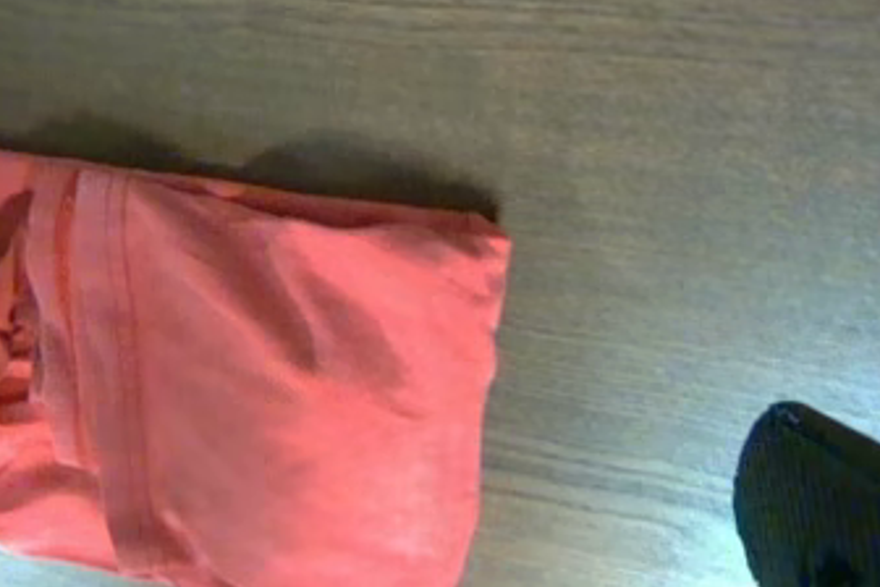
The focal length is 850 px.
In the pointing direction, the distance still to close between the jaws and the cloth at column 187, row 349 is 19 cm.
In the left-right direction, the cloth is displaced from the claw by 6 cm left.
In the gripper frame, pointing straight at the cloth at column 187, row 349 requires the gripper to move down.
